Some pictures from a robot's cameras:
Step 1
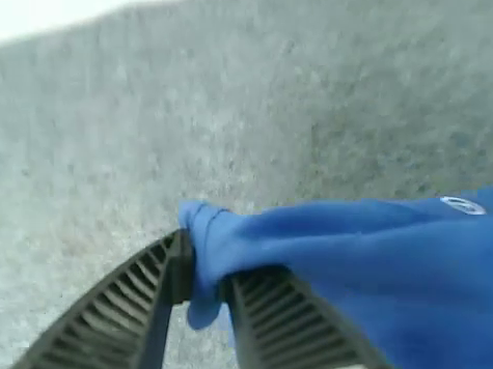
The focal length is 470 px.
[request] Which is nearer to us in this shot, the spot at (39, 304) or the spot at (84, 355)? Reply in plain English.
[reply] The spot at (84, 355) is the nearer one.
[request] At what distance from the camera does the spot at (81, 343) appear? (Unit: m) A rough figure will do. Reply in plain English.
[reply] The camera is 0.09 m from the spot at (81, 343).
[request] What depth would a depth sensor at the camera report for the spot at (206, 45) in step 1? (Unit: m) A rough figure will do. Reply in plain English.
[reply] That's 0.37 m.
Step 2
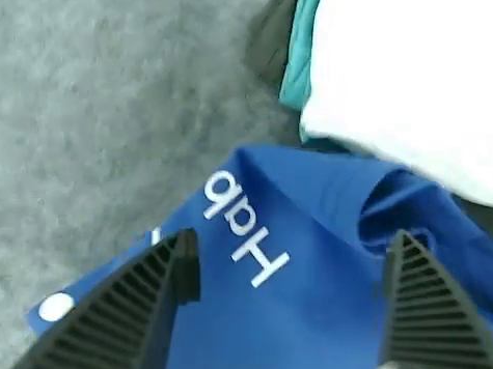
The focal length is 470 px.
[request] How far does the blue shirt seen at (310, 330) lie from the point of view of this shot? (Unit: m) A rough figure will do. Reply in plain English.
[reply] Around 0.22 m.
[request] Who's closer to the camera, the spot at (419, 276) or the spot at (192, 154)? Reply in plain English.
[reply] That's the spot at (419, 276).
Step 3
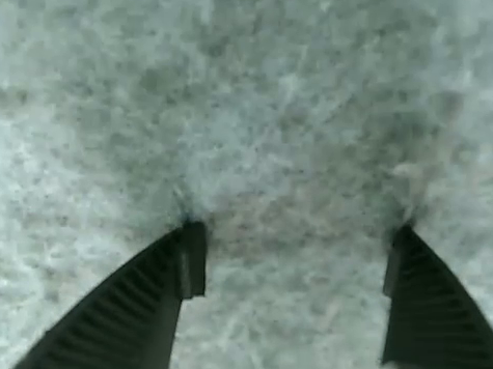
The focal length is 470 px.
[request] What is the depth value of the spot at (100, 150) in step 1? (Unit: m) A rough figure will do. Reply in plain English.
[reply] 0.36 m.
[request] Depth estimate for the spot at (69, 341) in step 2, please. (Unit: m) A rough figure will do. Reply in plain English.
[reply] I'd say 0.09 m.
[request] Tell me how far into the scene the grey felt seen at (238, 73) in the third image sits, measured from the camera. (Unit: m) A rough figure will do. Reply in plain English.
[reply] Depth: 0.11 m.
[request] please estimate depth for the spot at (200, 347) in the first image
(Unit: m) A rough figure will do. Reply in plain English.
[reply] That's 0.32 m.
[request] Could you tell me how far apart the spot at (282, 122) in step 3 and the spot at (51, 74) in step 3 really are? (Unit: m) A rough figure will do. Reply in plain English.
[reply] Close to 0.05 m.
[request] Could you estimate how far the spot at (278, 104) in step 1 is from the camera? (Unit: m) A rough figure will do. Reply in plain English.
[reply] Approximately 0.35 m.
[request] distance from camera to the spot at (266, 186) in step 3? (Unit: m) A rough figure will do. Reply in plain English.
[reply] It's about 0.12 m away.
